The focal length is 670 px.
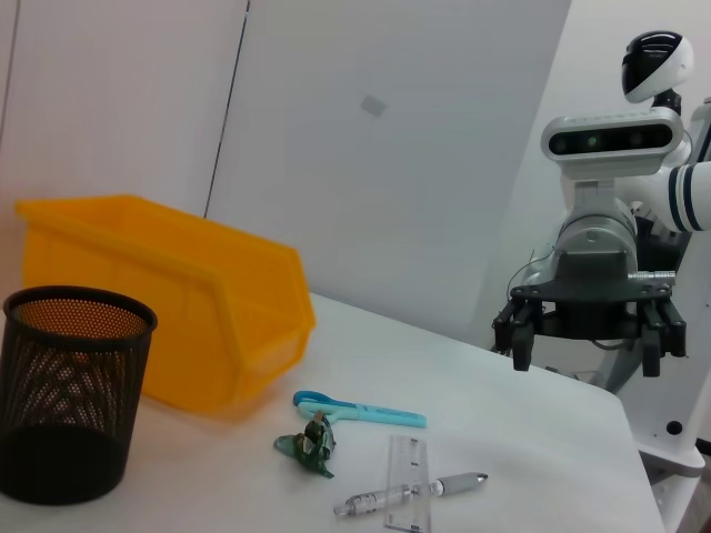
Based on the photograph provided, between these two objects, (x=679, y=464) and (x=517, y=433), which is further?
(x=679, y=464)

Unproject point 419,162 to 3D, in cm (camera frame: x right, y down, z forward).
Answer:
(9.2, -13.9, 88.2)

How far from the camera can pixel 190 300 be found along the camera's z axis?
1.603ft

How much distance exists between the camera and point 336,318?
839mm

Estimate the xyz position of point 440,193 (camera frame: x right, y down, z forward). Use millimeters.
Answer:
(120, -99, 883)

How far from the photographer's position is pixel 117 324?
17.01 inches

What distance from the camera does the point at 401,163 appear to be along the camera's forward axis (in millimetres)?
887

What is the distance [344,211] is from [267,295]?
1.079ft

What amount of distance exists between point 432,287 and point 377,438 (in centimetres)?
37.5

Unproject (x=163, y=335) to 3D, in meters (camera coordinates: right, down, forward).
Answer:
(-0.137, 0.050, 0.505)

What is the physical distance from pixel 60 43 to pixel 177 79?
0.672 feet

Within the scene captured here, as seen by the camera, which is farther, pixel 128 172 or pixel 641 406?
pixel 641 406

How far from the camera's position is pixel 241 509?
0.42m

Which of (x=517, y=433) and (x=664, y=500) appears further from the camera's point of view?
(x=664, y=500)

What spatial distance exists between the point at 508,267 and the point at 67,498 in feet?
7.59

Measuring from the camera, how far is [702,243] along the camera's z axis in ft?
6.35

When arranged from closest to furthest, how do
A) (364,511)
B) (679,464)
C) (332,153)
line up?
(364,511), (332,153), (679,464)

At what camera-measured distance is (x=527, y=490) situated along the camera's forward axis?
1.777 ft

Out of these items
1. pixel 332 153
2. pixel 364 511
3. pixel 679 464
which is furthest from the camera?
pixel 679 464

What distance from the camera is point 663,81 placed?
1.98 metres

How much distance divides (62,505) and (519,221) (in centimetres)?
230.8

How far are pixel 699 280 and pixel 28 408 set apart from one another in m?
1.96

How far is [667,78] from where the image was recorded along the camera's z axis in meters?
1.97
